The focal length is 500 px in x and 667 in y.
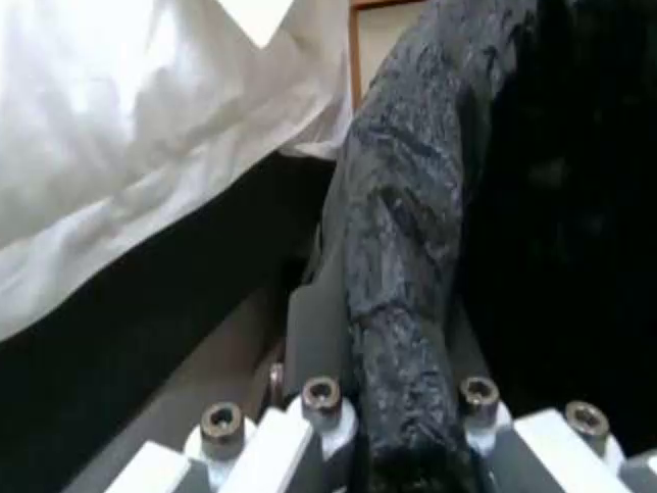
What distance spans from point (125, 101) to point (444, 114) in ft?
0.893

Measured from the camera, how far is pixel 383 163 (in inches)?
4.49

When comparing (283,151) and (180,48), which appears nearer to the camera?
(180,48)

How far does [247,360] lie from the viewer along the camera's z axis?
79.1cm

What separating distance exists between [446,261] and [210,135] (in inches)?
13.60

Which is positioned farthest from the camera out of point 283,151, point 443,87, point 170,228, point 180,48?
point 283,151

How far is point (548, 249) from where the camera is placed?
0.193 metres

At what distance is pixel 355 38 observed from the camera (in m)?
0.629

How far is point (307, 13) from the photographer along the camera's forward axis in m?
0.475

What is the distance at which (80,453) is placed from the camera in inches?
14.87

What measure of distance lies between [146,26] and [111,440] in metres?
0.252

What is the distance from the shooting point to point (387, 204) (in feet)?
0.358

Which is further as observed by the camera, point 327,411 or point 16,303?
point 16,303

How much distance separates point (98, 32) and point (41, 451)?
21.7 centimetres

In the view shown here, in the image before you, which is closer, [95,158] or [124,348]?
[95,158]

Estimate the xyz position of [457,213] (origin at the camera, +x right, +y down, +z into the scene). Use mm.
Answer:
(29, -5, 113)

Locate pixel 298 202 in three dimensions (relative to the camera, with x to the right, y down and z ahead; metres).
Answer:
(-0.042, -0.046, 0.716)

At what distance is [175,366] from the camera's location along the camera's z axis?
19.36 inches

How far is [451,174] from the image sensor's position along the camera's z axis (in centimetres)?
11.5

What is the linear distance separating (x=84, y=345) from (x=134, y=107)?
137mm

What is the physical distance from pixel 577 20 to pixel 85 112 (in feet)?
0.880

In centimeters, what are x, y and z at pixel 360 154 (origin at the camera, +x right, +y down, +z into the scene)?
(0.8, -1.6, 11.9)

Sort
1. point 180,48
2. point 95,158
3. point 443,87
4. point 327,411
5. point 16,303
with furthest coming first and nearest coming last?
point 180,48, point 95,158, point 16,303, point 443,87, point 327,411
